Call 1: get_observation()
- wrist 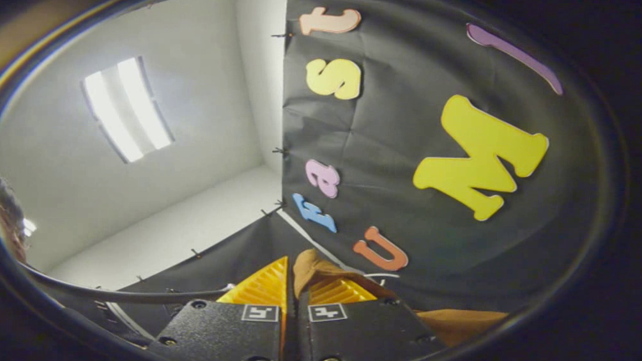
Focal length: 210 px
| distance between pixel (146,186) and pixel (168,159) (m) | 0.35 |
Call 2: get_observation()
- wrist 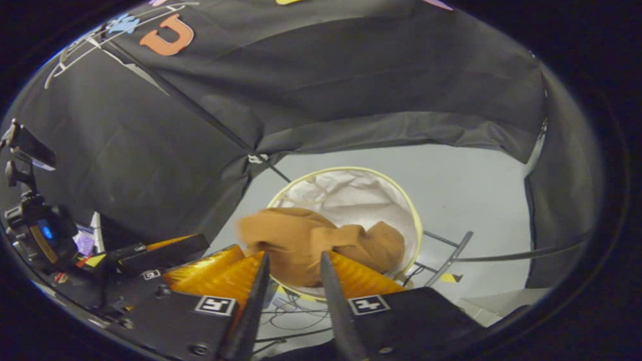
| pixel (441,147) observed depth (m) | 0.96 |
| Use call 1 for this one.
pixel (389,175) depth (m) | 0.63 |
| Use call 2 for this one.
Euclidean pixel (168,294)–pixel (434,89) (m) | 0.98 |
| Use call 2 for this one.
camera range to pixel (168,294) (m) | 0.06 |
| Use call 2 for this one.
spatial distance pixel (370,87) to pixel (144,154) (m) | 1.18 |
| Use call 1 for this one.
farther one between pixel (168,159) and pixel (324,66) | pixel (168,159) |
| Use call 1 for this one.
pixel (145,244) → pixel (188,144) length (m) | 1.11 |
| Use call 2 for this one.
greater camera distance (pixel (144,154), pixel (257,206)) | pixel (257,206) |
